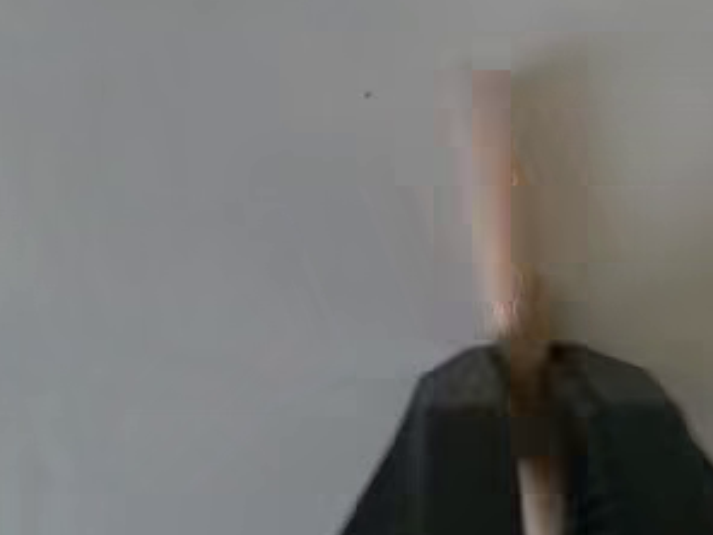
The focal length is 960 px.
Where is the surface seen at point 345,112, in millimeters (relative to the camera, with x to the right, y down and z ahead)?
(-1, -16, 97)

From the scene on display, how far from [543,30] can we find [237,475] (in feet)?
0.180

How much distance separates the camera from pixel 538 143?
0.311 feet

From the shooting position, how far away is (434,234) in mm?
96

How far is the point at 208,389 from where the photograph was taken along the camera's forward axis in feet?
0.327

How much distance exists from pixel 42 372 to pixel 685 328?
0.217ft

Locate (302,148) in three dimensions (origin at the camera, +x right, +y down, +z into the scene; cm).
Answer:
(-0.5, -1.2, 9.7)

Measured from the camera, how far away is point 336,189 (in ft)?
0.318

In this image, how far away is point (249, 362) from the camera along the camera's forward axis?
0.099m

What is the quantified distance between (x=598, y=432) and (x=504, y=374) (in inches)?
0.73

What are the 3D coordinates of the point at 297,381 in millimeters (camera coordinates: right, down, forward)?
(-6, 12, 98)

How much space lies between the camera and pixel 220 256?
9.9 centimetres

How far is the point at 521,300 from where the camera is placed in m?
0.095

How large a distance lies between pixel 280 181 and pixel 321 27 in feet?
0.052

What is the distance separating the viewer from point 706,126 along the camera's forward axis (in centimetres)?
9.3

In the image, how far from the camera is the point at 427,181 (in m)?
0.096

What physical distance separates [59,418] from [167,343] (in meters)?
0.014

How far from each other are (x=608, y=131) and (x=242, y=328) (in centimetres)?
4.2
